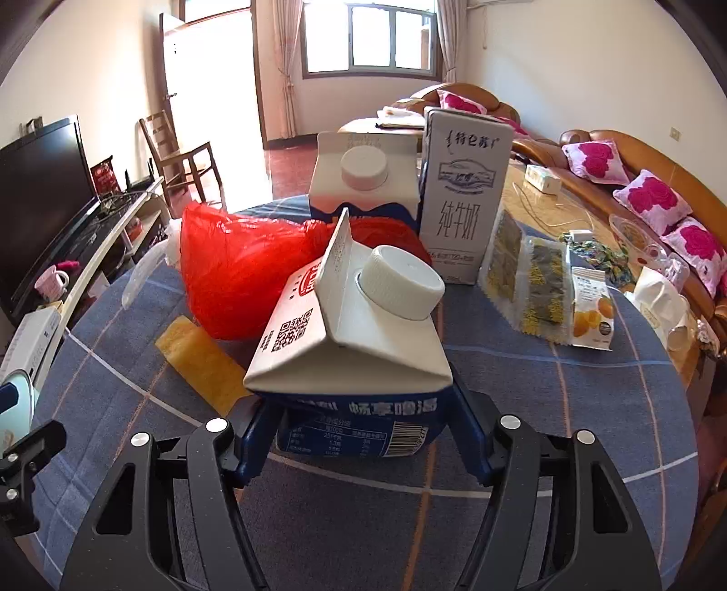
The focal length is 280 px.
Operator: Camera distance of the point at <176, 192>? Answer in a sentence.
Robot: The point at <176, 192> appears at a camera distance of 1909 millimeters.
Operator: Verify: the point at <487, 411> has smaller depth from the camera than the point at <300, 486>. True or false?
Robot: True.
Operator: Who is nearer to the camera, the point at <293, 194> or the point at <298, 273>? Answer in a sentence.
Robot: Looking at the point at <293, 194> and the point at <298, 273>, what sits nearer the lens is the point at <298, 273>.
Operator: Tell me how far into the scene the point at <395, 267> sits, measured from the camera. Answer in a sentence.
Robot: The distance from the camera to the point at <395, 267> is 95 millimeters.
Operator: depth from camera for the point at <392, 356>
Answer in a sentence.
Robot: The scene depth at the point at <392, 356> is 82 millimeters.
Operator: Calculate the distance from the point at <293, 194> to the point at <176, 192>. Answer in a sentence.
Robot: distance from the point at <293, 194> to the point at <176, 192> is roughly 1114 millimeters
